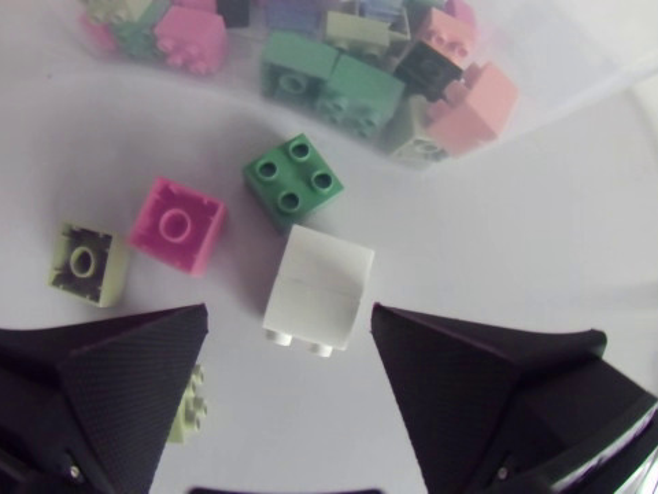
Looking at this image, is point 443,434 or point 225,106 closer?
point 443,434

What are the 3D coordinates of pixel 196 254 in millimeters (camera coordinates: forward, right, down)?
(112, -51, 3)

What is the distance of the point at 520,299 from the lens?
161 mm

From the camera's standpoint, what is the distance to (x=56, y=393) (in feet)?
0.097

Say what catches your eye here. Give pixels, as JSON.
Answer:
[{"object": "lime brick", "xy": [185, 404]}]

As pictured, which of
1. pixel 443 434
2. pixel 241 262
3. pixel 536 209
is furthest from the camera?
pixel 536 209

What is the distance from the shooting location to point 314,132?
0.149 metres

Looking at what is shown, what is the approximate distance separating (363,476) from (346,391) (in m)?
0.054

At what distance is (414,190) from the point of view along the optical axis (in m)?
0.156

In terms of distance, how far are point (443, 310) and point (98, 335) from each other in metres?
0.147

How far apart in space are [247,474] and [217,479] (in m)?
0.016

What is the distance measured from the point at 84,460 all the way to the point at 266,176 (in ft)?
0.374

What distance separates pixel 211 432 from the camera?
4.76 inches

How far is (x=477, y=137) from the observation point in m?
0.105

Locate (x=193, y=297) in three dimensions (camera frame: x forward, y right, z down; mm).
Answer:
(128, -59, 23)

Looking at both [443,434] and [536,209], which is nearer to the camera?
[443,434]

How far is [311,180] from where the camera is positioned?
0.123 metres

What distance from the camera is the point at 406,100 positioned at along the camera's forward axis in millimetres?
109
